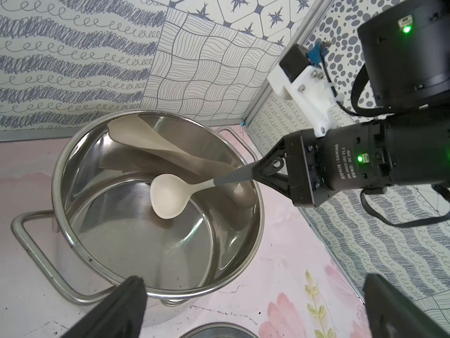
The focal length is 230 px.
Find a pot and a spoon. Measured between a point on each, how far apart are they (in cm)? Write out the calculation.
Pot: pixel (189, 253), depth ≈ 42.6 cm
Spoon: pixel (171, 192), depth ≈ 43.1 cm
Offset across the image ≈ 11.1 cm
Depth offset = 43.1 - 42.6 = 0.5 cm
Total distance = sqrt(offset across the image^2 + depth offset^2) = sqrt(11.1^2 + 0.5^2) = 11.1 cm
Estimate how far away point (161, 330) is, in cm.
33.9
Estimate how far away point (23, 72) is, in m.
0.353
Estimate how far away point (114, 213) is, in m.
0.396
